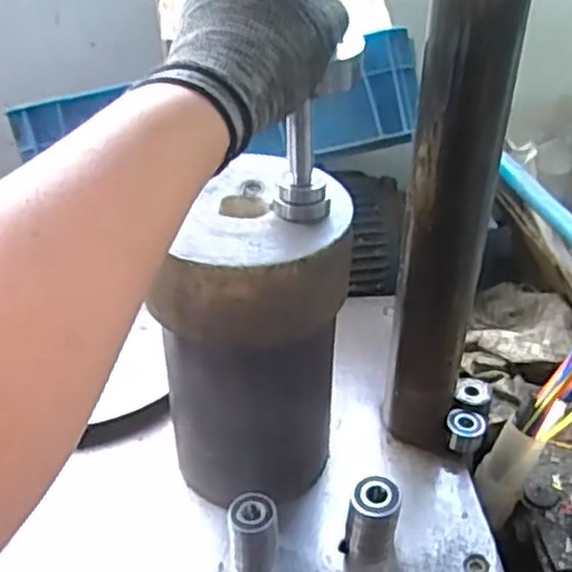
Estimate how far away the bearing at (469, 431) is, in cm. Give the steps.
Opposite edges: (463, 409), (463, 455)
Actual size ≈ 4.2 cm
Size in the image = 455 − 409 = 46 px
Focal length ≈ 750 px
Depth = focal length × actual size / size in the image = 750 × 4.2 / 46 = 68.5 cm
